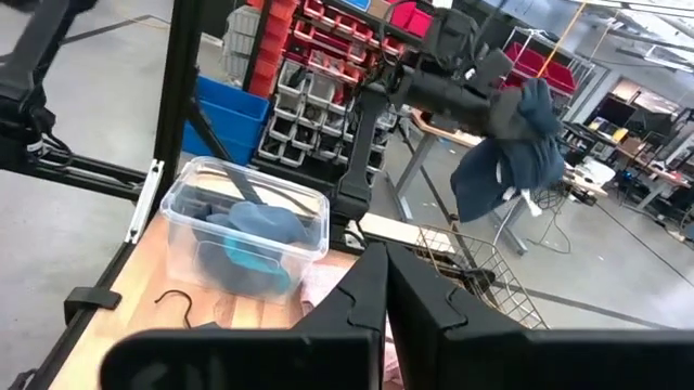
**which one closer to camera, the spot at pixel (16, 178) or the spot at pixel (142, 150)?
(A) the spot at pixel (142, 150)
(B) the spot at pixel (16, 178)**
(B)

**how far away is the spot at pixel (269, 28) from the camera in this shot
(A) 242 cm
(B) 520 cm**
(A)

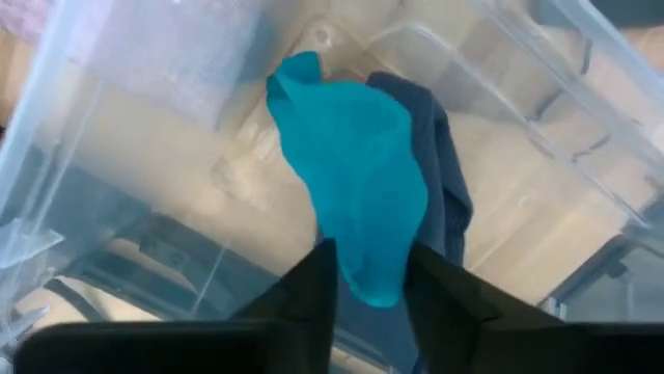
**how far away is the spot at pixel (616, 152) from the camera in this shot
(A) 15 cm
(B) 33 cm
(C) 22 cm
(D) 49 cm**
(C)

